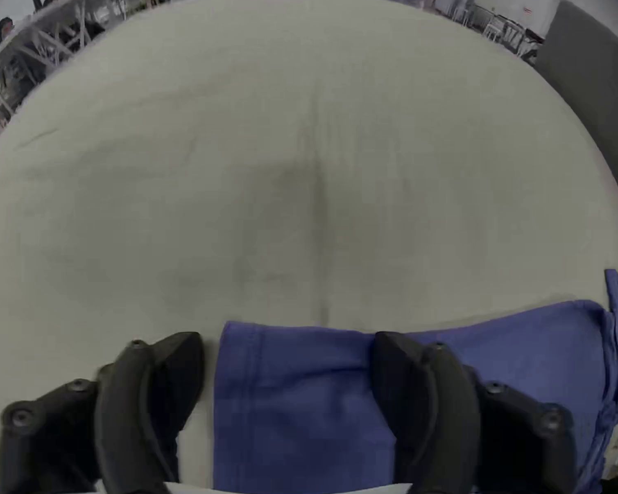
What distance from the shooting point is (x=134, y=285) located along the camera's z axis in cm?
10.6

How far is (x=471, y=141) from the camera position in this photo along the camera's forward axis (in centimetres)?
17.5

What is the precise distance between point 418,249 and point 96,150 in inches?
10.73

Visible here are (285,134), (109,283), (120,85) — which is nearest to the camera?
(109,283)

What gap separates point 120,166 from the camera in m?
0.135

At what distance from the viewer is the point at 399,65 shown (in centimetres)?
22.2

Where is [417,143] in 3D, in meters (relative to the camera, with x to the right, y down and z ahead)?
(0.089, -0.081, 0.163)

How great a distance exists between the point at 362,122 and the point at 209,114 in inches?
4.96

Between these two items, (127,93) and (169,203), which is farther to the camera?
(127,93)

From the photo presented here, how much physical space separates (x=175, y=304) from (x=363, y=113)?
19.4 cm

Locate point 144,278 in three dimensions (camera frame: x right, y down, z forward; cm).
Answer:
(-9.1, 1.9, 10.8)

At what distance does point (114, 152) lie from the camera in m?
0.140

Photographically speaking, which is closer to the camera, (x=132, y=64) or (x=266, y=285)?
(x=266, y=285)

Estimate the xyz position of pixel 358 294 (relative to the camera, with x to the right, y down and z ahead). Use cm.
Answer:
(2.6, 2.4, 11.7)

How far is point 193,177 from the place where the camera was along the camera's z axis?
0.135 metres

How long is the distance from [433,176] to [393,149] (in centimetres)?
3.5

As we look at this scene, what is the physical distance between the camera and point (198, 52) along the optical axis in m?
0.213

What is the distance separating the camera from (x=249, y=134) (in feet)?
0.498

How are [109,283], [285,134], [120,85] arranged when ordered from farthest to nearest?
[120,85] → [285,134] → [109,283]

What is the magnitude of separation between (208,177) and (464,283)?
174mm

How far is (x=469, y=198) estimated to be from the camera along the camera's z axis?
0.485 ft

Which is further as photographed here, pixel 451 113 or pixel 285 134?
pixel 451 113

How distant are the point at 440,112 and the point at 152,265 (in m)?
0.277
